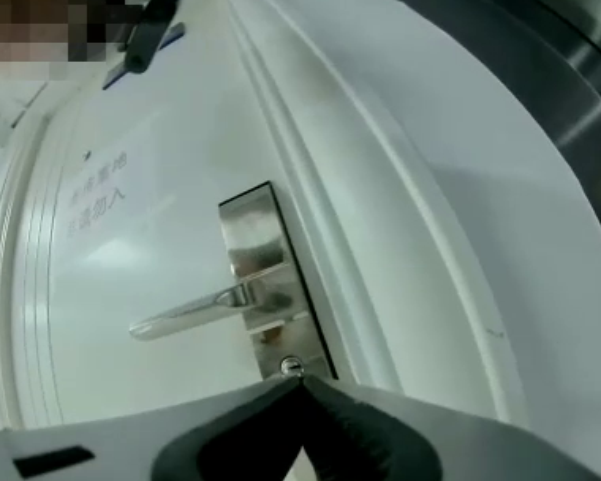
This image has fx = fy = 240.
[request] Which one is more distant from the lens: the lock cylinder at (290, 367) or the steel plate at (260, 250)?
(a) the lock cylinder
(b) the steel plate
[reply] b
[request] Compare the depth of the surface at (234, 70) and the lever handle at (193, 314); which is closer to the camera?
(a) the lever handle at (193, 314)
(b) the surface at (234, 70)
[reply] a
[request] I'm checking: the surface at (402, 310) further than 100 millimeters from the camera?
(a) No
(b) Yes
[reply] b
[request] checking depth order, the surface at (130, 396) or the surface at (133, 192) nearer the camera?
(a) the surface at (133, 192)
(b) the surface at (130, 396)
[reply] b
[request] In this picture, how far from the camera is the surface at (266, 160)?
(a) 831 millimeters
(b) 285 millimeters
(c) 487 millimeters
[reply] b
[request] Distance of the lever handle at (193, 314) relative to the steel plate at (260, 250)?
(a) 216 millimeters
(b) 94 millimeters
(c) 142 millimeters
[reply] b
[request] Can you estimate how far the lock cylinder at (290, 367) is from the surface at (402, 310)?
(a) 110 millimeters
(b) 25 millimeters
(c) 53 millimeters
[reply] a
